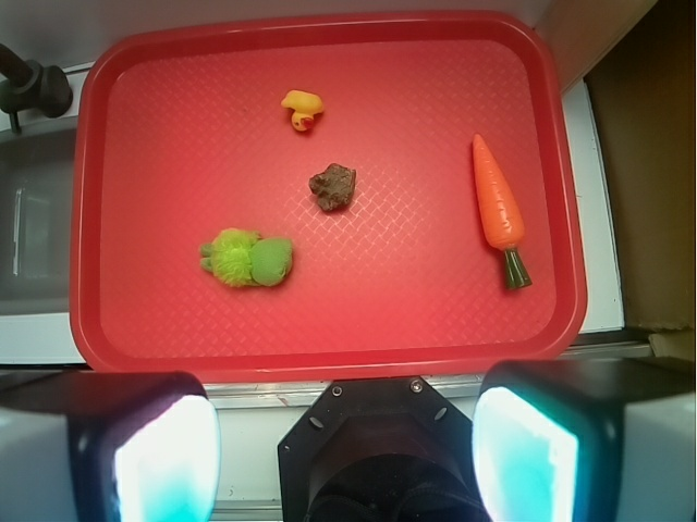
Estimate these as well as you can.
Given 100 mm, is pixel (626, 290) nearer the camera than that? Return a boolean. False
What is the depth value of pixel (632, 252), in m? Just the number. 0.275
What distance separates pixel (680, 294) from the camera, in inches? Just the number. 9.2
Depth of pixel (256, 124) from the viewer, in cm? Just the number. 30.9
